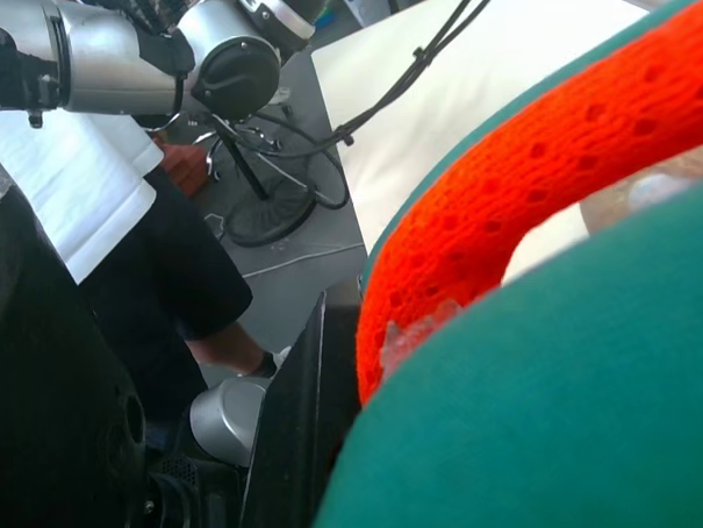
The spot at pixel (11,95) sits 240 mm from the camera.
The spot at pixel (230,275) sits 839 mm from the camera.
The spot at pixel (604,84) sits 52 mm from the camera.
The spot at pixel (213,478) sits 378 mm from the camera.
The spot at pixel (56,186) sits 480 mm from the camera.
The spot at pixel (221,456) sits 425 mm from the camera.
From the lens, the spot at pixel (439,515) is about 49 mm away.
